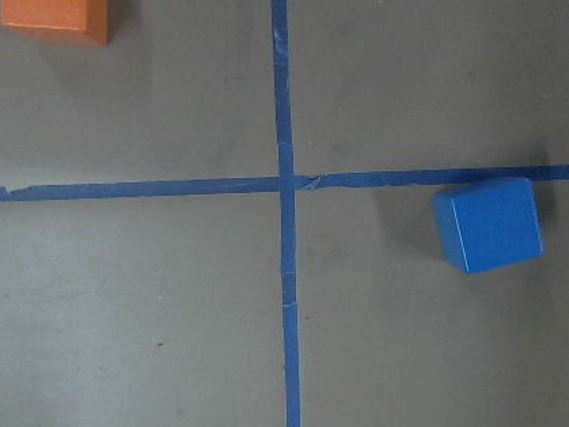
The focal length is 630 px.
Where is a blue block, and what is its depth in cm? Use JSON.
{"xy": [486, 219], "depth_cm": 38.5}
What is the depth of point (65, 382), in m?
0.457
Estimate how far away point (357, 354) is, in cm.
45.4
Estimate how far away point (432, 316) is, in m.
0.448
